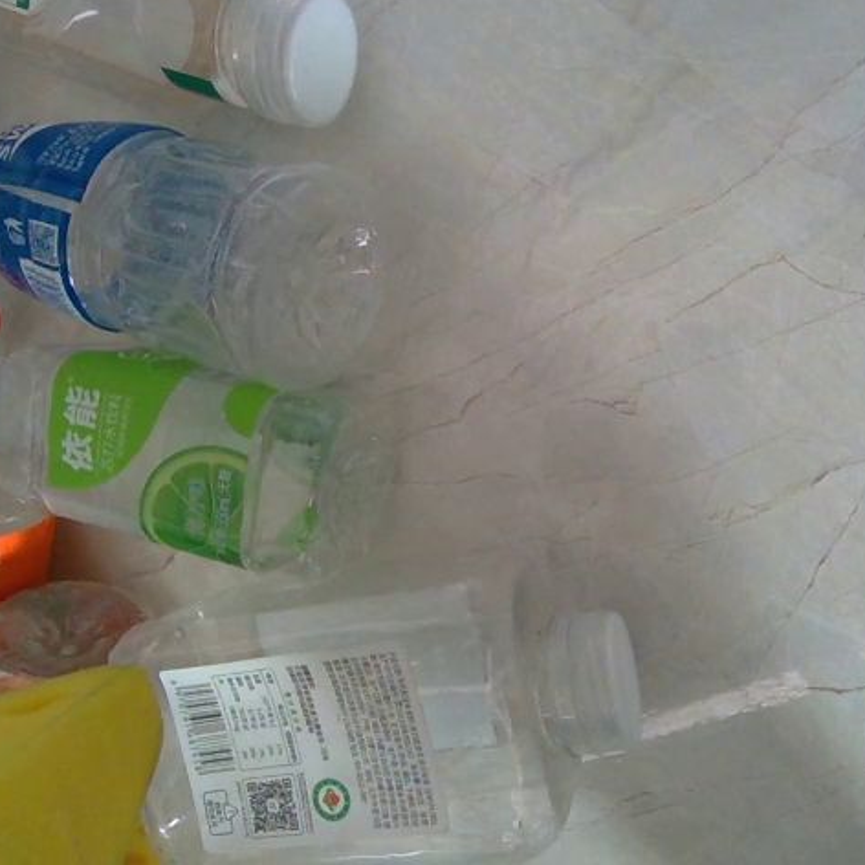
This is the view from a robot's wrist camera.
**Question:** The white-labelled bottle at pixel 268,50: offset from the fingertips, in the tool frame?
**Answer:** Left by 6.9 centimeters; up by 7.9 centimeters; forward by 16.2 centimeters

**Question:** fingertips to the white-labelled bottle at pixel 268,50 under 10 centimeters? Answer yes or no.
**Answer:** No

